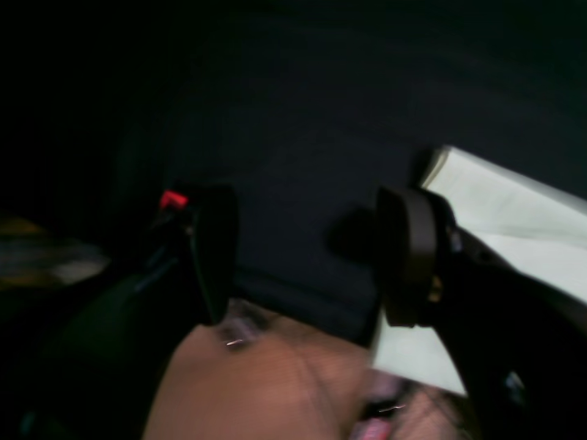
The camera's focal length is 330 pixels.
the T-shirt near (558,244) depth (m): 0.26
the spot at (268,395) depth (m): 0.28
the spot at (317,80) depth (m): 0.27
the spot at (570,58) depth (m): 0.25
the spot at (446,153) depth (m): 0.26
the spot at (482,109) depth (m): 0.26
